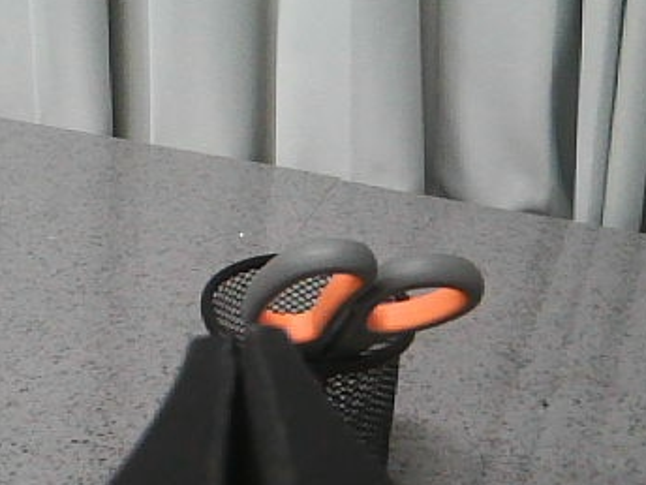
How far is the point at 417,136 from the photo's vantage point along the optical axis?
0.77 m

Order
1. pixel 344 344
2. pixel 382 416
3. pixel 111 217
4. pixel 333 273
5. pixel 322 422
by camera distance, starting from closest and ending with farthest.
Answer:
pixel 322 422 → pixel 333 273 → pixel 344 344 → pixel 382 416 → pixel 111 217

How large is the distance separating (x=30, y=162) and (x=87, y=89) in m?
0.10

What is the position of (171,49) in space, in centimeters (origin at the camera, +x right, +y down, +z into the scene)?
(-13.0, -16.5, 77.2)

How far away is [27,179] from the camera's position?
0.72 metres

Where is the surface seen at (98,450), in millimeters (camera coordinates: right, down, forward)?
(-106, 97, 438)

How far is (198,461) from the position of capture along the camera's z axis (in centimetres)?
8.4

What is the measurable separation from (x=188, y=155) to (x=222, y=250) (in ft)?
0.62

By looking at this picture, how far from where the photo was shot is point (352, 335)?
31.7 cm

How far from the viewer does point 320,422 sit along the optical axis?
0.09m

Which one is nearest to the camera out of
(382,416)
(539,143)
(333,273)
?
(333,273)

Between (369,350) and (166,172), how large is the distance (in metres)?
0.44

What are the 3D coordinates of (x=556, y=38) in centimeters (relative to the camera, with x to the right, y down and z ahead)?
(17.9, -15.7, 71.4)

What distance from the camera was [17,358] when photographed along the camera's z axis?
19.63 inches

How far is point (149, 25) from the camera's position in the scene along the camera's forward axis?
772 millimetres

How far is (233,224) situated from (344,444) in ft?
1.93

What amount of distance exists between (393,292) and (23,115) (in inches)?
25.49

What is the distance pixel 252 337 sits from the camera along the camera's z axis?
0.11 meters

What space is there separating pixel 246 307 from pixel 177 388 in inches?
8.60

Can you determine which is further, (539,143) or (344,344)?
(539,143)

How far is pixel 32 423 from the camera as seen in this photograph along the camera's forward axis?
450 millimetres

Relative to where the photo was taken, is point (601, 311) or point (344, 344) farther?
point (601, 311)

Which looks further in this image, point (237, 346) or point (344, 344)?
point (344, 344)
